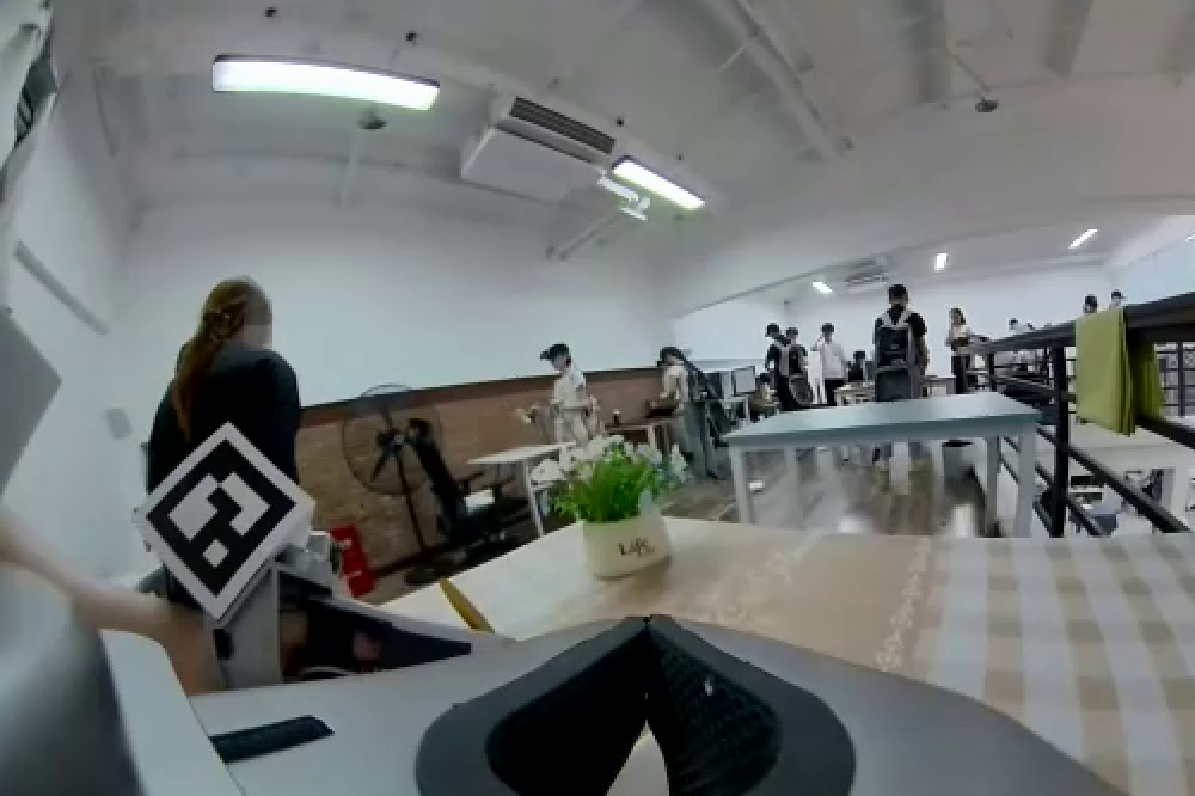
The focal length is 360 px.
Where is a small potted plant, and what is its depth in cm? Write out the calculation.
Pixel: (613, 486)
Opposite edges: (592, 442), (663, 559)
Size in pixels = sqrt((663 - 592)^2 + (559 - 442)^2) = 137 px
Actual size ≈ 17.8 cm
Distance from the camera = focal length * actual size / size in pixels = 360 * 17.8 / 137 = 46.8 cm
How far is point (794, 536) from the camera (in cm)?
45.5
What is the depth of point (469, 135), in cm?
183.4
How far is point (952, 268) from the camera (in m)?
3.306
